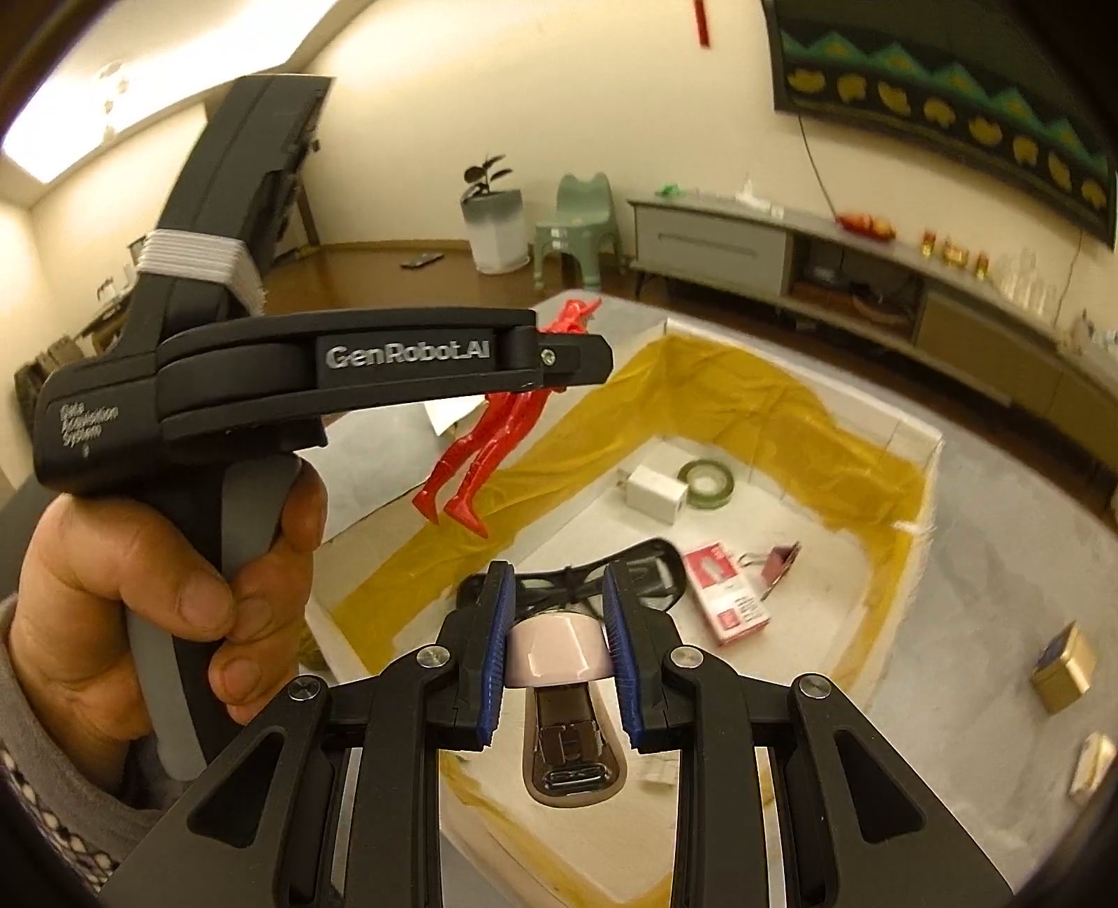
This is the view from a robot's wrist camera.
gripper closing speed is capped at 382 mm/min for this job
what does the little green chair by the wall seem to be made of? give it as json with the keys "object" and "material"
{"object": "green chair", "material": "plastic"}
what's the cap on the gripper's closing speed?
the gripper's closing speed is capped at 382 mm/min.
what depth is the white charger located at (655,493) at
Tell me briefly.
The range from the camera to the white charger located at (655,493) is 298mm.
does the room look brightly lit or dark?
brightly lit, warm indoor light
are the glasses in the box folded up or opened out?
folded up
